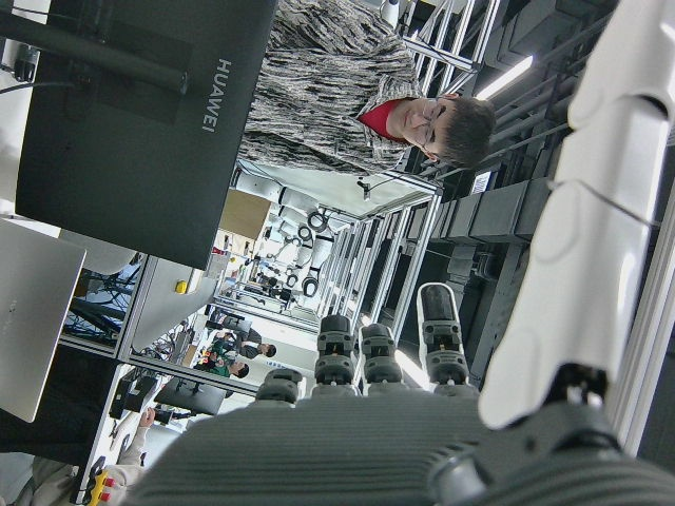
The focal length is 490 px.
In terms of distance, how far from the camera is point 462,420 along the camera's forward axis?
0.368 feet

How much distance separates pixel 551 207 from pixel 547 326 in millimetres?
43

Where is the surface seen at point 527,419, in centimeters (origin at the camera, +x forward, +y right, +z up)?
(8.9, 3.5, -3.0)

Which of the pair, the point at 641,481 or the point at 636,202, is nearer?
the point at 641,481

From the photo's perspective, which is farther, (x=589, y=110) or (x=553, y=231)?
(x=589, y=110)

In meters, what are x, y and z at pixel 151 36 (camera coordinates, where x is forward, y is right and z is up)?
(0.712, -0.274, 0.322)

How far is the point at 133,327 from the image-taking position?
2159 mm

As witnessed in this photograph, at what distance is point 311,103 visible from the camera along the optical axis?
5.082ft

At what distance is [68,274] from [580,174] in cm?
88.3

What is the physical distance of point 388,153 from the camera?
1623 millimetres

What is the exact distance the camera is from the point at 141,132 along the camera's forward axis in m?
0.73

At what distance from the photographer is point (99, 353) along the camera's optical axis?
214.6 cm

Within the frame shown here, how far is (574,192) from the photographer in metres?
0.12

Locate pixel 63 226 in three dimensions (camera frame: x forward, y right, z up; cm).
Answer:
(77.3, -43.6, 4.8)

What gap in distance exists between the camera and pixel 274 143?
1641mm

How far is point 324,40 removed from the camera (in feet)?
4.81

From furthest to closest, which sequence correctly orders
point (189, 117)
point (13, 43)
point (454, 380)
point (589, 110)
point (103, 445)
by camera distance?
point (103, 445)
point (13, 43)
point (189, 117)
point (454, 380)
point (589, 110)

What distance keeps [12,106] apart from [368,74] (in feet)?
3.20

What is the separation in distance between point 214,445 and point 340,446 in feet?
0.13

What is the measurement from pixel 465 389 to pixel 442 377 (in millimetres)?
15

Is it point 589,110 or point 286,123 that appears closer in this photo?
point 589,110

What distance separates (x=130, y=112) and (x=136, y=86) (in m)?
0.04

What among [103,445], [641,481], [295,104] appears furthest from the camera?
[103,445]
